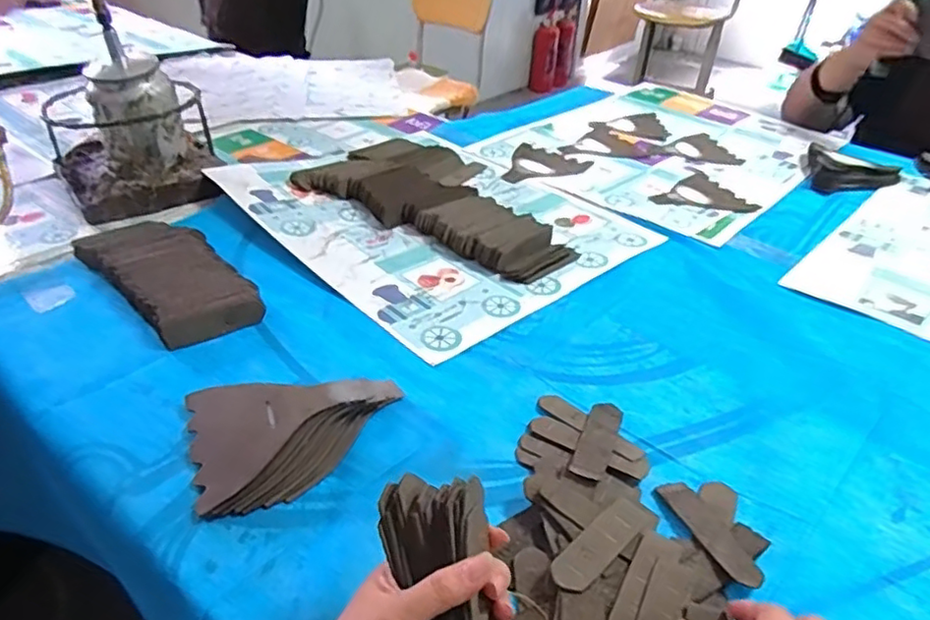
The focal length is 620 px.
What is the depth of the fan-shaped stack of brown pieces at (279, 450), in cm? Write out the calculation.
Opposite edges: (187, 418), (402, 396)
Physical size ≈ 16.7 cm
Apparent size = √((402 - 187)² + (418 - 396)²) = 216 px
Depth = focal length × physical size / apparent size = 620 × 16.7 / 216 = 47.9 cm
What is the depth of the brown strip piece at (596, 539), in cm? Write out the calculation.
Opposite edges: (557, 587), (641, 504)
Physical size ≈ 7.9 cm
Apparent size = √((641 - 557)² + (587 - 504)²) = 118 px
Depth = focal length × physical size / apparent size = 620 × 7.9 / 118 = 41.5 cm
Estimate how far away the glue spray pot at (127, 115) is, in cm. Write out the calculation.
Opposite edges: (106, 29), (159, 212)
Physical size ≈ 23.8 cm
Apparent size = √((159 - 106)² + (212 - 29)²) = 191 px
Depth = focal length × physical size / apparent size = 620 × 23.8 / 191 = 77.3 cm
